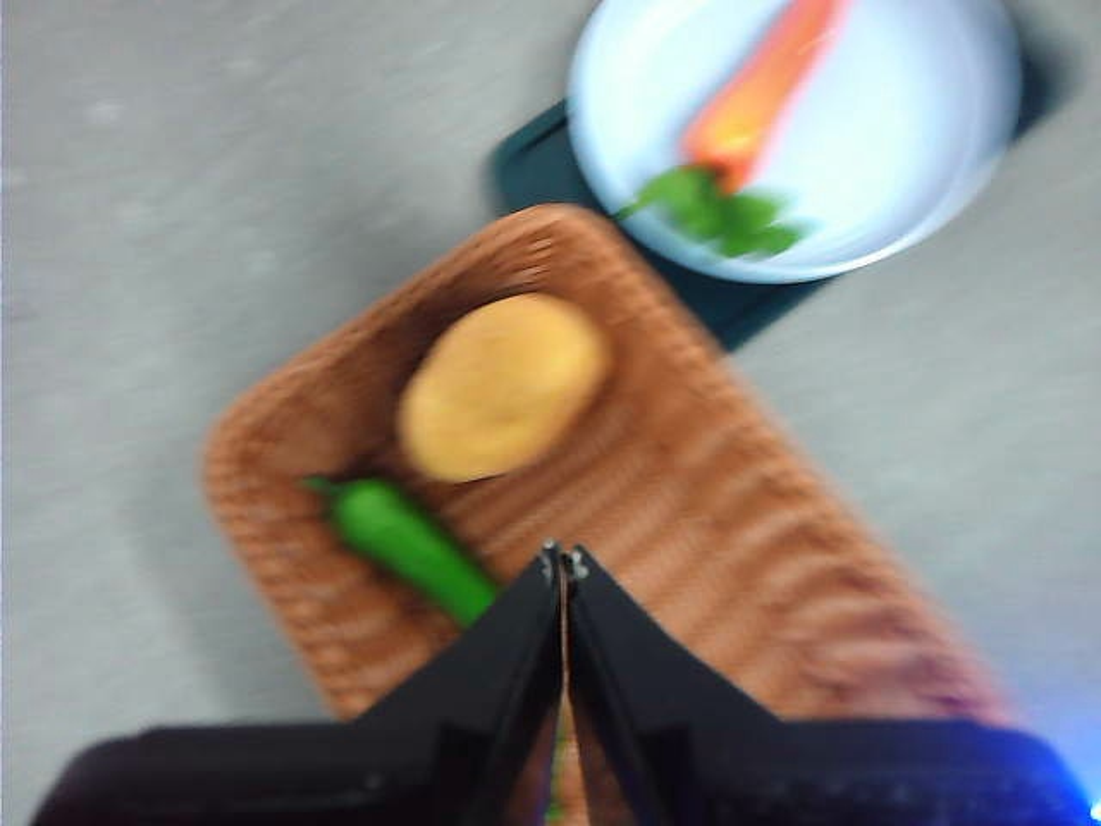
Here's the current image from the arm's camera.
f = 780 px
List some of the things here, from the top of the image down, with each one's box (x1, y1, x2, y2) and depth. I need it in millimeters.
white plate: [569, 0, 1020, 282], 399 mm
orange carrot: [683, 0, 850, 193], 371 mm
dark green tray: [490, 21, 1073, 349], 410 mm
brown basket: [206, 206, 1006, 723], 352 mm
yellow potato: [397, 293, 611, 482], 309 mm
green chili pepper: [304, 477, 497, 626], 330 mm

